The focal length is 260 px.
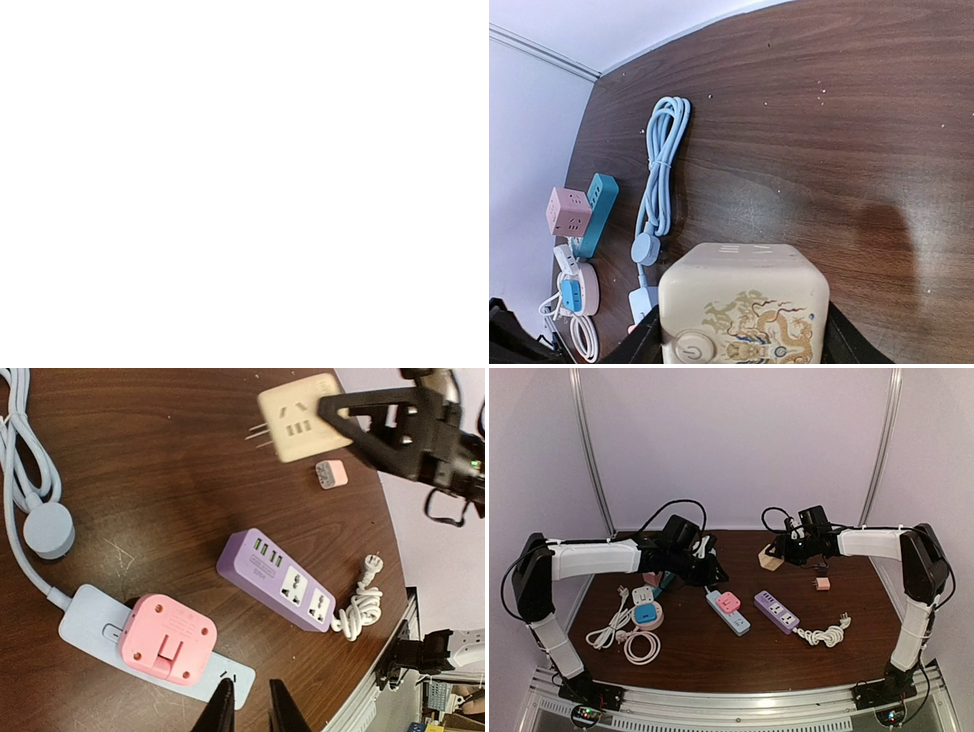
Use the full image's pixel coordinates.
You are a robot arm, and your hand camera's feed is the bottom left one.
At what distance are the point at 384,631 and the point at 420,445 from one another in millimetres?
453

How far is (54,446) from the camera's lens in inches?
6.22

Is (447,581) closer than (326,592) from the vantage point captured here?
No

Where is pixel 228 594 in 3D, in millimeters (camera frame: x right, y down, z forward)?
(-20, 37, 251)

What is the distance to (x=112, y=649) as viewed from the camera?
15.4 cm

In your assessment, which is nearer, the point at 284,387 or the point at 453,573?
the point at 284,387

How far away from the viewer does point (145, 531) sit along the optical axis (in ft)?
0.676

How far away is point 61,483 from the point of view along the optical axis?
0.533 ft

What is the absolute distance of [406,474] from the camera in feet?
0.457

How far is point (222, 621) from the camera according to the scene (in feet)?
0.798

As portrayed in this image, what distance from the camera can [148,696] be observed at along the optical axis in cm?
18.8

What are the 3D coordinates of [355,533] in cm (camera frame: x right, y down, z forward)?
(18.9, -4.2, 42.5)

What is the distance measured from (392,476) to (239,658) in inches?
21.49

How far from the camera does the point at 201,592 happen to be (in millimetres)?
233

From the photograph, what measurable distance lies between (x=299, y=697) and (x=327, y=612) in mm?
121

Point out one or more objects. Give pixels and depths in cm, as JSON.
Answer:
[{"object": "light-blue power strip", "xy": [87, 609], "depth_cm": 14.7}, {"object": "pink square plug", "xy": [167, 637], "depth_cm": 16.4}]

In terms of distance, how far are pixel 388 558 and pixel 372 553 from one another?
0.088 metres

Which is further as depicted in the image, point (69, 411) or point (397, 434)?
point (69, 411)
